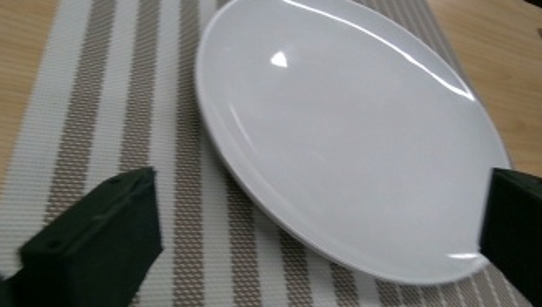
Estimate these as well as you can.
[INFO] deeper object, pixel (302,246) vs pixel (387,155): pixel (387,155)
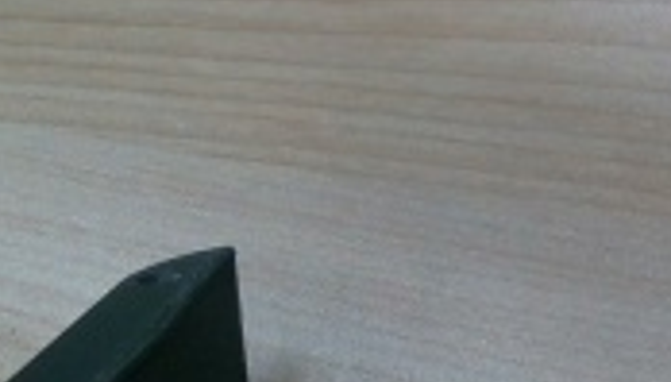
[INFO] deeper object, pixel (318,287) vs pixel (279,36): pixel (279,36)
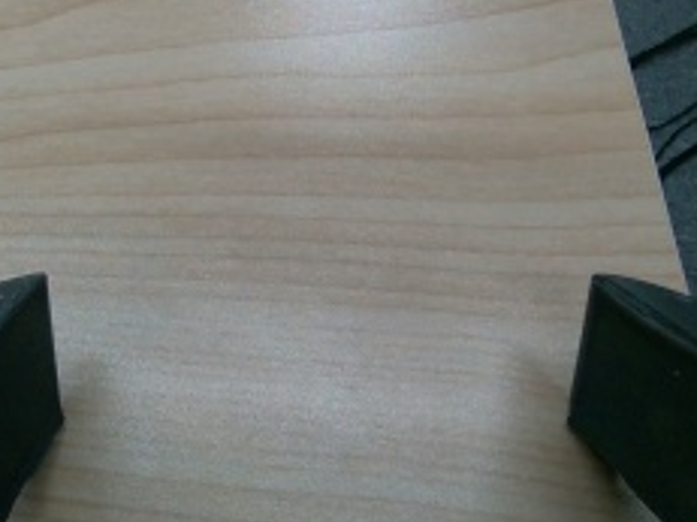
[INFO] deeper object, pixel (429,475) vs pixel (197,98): pixel (197,98)
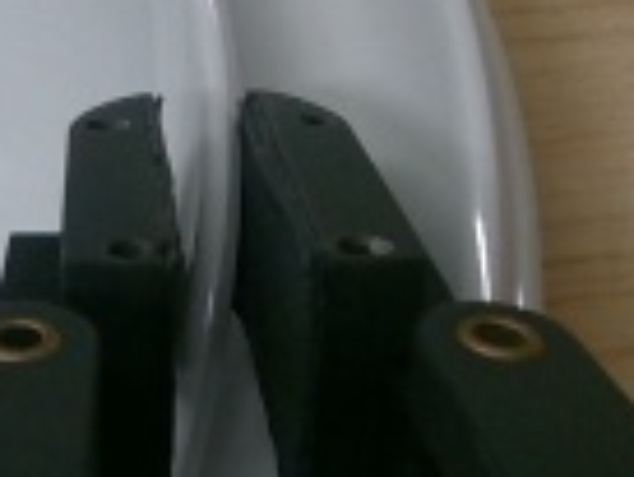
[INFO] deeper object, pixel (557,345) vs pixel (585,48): pixel (585,48)
